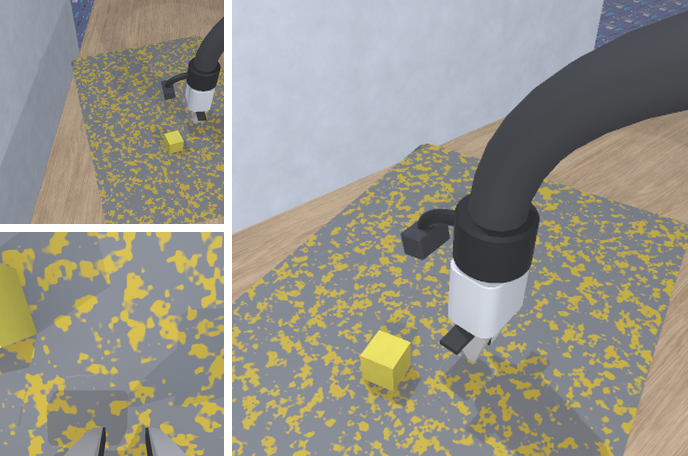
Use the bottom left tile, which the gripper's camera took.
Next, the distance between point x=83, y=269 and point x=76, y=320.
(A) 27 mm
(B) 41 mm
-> (A)
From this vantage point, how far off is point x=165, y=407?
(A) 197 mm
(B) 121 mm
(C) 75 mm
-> (B)
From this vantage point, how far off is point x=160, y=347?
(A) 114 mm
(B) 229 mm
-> (A)
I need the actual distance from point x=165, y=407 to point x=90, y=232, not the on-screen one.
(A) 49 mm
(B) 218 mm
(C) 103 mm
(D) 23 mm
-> (C)
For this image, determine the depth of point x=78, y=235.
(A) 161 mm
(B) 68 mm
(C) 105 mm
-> (C)
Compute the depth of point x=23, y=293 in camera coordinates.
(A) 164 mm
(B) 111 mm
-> (B)
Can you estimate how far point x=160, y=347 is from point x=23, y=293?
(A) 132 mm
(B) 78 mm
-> (B)
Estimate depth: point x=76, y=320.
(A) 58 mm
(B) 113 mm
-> (B)
